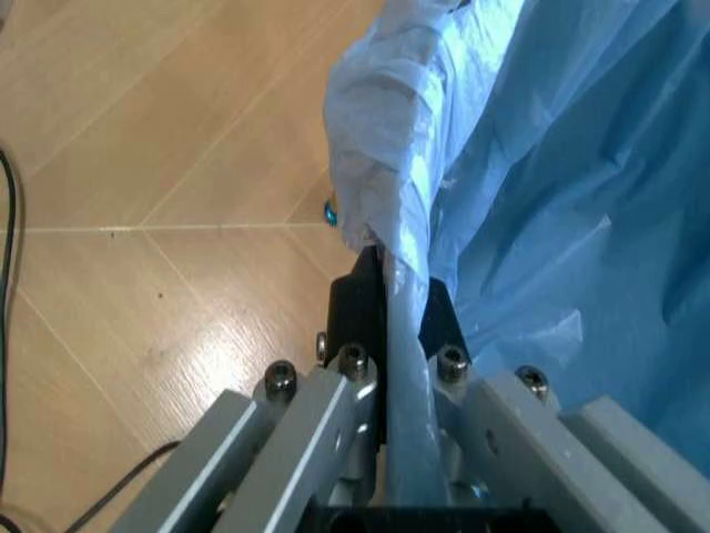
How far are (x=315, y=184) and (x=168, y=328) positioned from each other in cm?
26.2

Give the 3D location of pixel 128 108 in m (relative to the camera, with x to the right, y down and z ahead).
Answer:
(-0.336, -0.177, 0.532)

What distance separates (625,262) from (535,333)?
5.7 centimetres

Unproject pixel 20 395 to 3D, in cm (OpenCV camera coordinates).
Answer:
(-40.2, 11.8, 43.1)

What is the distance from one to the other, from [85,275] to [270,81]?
1.125ft

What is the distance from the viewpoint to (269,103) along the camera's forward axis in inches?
22.78

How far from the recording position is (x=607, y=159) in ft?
0.618

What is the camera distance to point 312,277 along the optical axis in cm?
53.1

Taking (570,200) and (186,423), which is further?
(186,423)

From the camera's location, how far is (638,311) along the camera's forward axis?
20.2 cm

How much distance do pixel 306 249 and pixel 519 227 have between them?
0.368 meters

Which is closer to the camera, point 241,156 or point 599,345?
point 599,345

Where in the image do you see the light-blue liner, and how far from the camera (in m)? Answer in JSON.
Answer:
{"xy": [405, 277], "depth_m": 0.102}

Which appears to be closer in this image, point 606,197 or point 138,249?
point 606,197

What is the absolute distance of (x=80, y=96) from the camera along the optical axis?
522 mm

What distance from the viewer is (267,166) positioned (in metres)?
0.556

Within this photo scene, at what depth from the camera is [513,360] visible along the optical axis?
23.1 centimetres

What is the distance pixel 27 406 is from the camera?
429 millimetres
